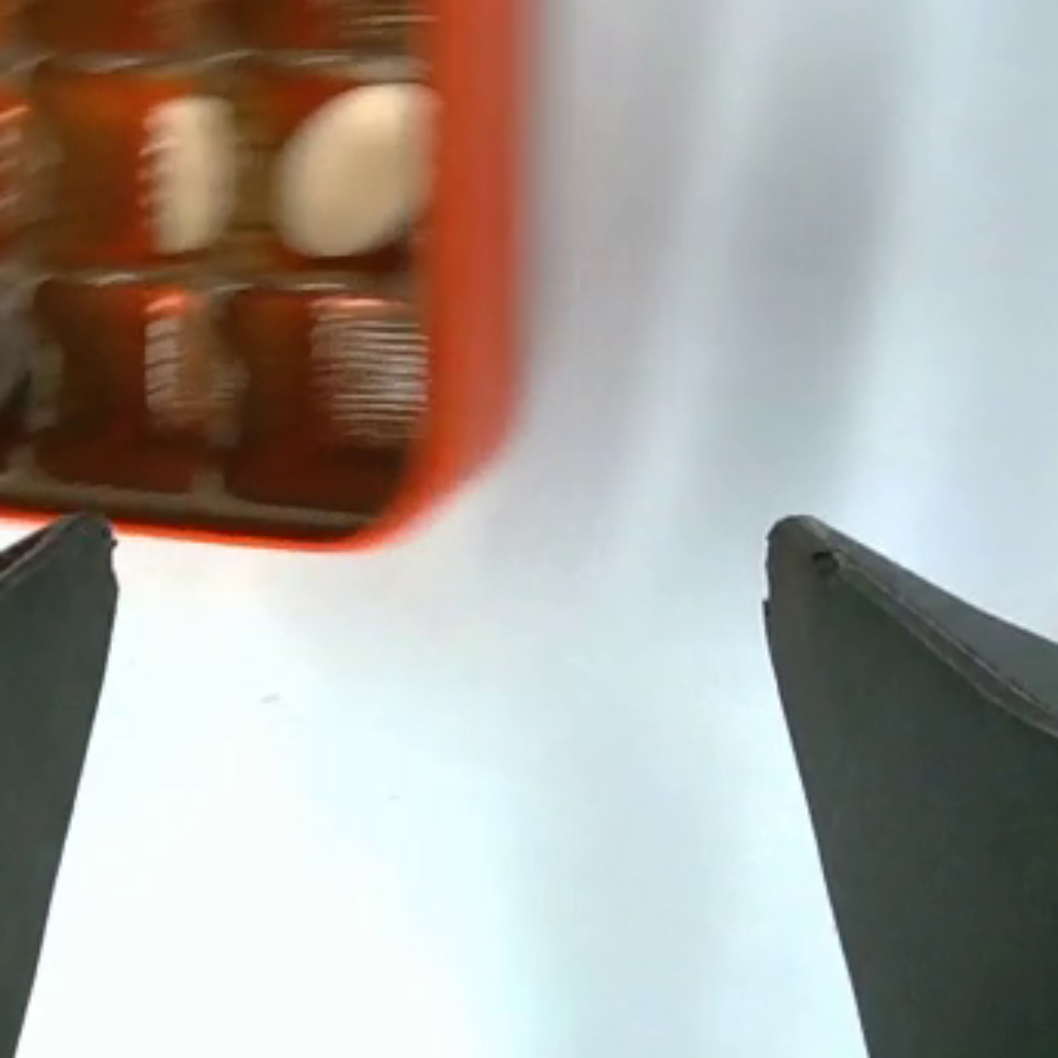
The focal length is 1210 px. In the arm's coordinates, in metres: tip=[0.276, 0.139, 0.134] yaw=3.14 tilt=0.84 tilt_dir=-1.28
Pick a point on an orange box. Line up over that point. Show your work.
Orange box: at (72, 1)
Spot straight below the gripper: (609, 428)
Offset right in the picture ~ -0.106 m
Offset up in the picture ~ 0.091 m
Picture right, in the arm's axes = (cos(yaw), sin(yaw)) = (cos(3.14), sin(3.14)) = (-1.000, 0.002)
Picture up, in the arm's axes = (-sin(yaw), cos(yaw)) = (-0.002, -1.000)
Move = offset right * picture right + offset up * picture up = -0.106 * (-1.000, 0.002) + 0.091 * (-0.002, -1.000) = (0.106, -0.091) m
Goal = tip + move = (0.276, 0.139) + (0.106, -0.091) = (0.382, 0.048) m
Length of the move = sqrt(0.106**2 + (-0.091)**2) = 0.140 m
Lined up before moving (within 0.02 m)? 0.140 >= 0.02, so no
